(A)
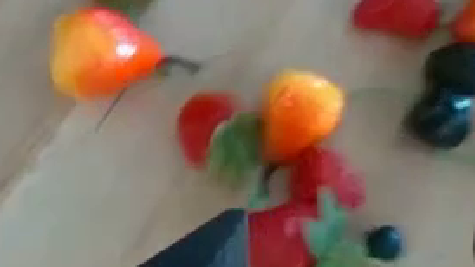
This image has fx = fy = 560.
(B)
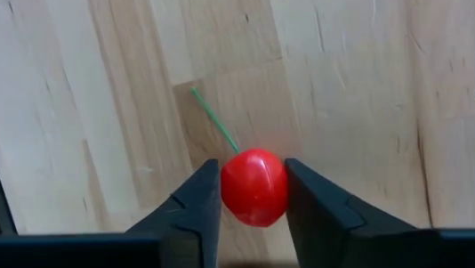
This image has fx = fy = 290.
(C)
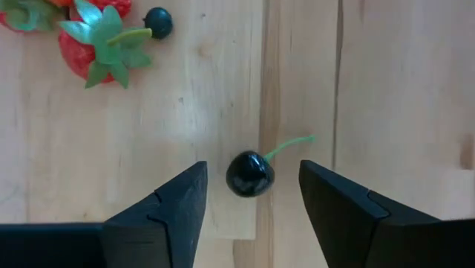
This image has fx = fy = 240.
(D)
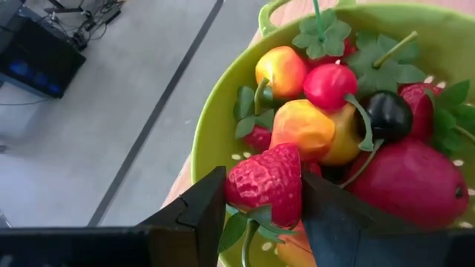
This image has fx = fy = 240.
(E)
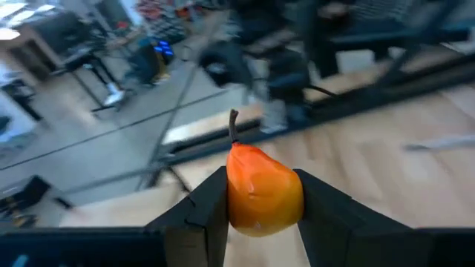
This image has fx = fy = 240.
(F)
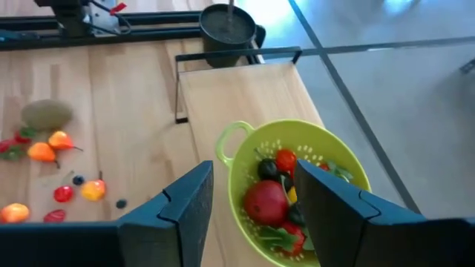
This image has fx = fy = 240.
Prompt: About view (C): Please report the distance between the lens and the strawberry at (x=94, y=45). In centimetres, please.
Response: ~10.7 centimetres

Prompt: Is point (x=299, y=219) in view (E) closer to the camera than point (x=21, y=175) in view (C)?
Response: yes

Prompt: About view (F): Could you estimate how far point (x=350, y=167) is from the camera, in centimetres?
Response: ~26.6 centimetres

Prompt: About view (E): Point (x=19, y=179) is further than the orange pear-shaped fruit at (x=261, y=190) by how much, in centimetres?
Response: ~317.8 centimetres

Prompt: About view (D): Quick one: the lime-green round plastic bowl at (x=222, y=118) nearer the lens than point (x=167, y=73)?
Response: yes

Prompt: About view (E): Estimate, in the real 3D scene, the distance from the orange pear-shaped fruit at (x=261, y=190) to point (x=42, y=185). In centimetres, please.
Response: ~343.8 centimetres

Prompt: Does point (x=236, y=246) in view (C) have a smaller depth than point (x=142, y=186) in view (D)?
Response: yes

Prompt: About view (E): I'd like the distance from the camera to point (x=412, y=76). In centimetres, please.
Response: ~49.6 centimetres

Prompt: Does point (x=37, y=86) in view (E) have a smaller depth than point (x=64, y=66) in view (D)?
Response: no

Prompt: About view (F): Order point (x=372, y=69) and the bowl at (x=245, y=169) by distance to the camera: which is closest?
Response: the bowl at (x=245, y=169)

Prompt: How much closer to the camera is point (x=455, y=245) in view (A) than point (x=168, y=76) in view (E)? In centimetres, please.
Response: 410.1 centimetres

